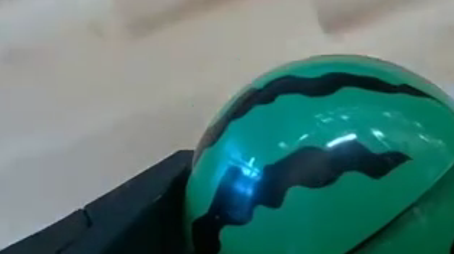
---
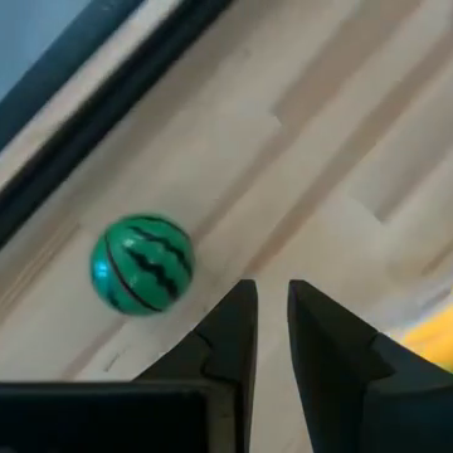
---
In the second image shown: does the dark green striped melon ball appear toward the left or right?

Left.

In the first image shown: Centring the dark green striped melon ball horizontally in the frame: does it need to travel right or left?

Left.

